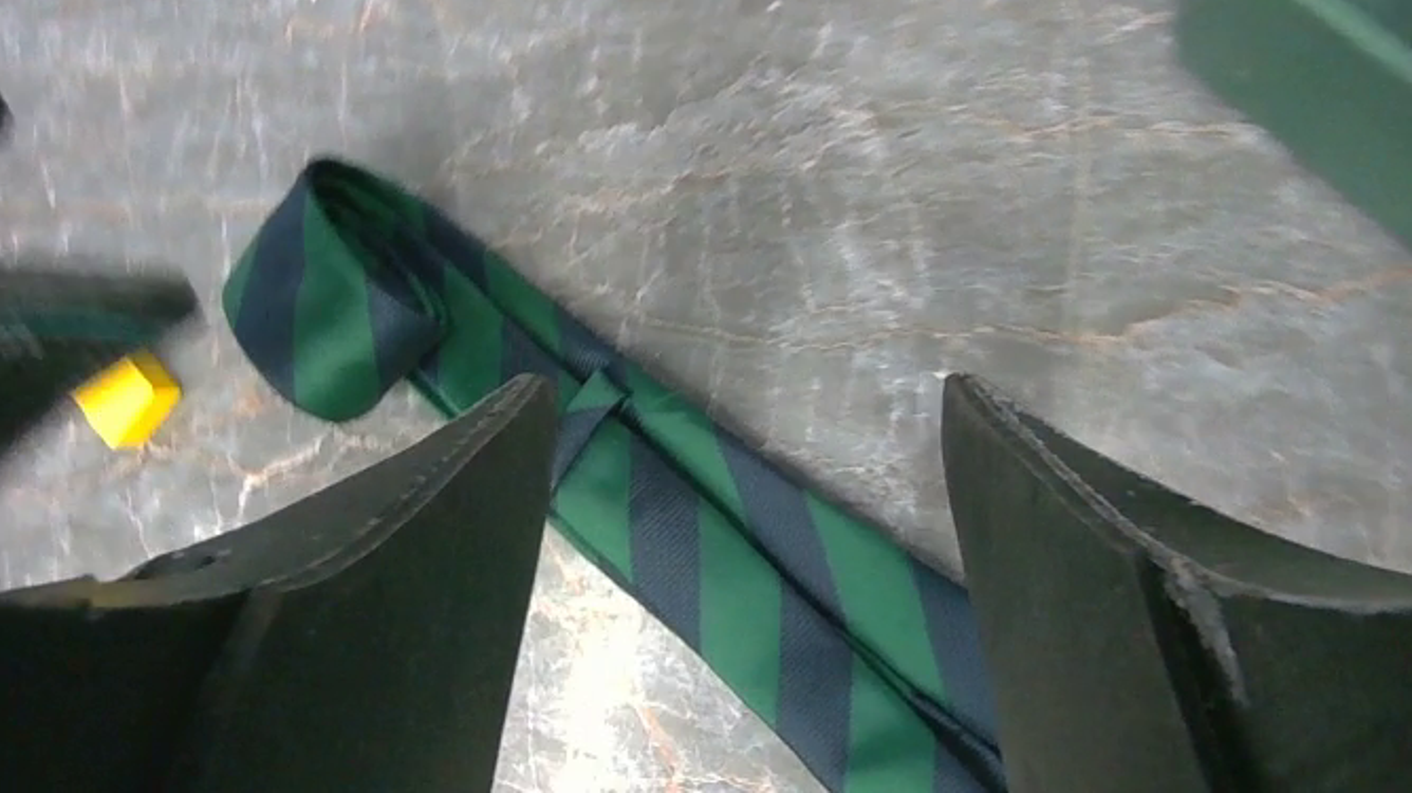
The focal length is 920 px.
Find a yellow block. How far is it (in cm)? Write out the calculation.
Position in the image: (136, 392)
Edge pixels: (91, 427), (169, 377)
Span in the image = sqrt((169 - 91)**2 + (427 - 377)**2) = 93 px
True span ~ 3.1 cm
Distance = focal length * true span / span in the image = 920 * 3.1 / 93 = 30.7 cm
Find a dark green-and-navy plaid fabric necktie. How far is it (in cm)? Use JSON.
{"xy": [370, 297], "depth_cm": 25.8}
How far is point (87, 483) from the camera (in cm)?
33.0
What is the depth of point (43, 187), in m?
0.353
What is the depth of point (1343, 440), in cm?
24.2
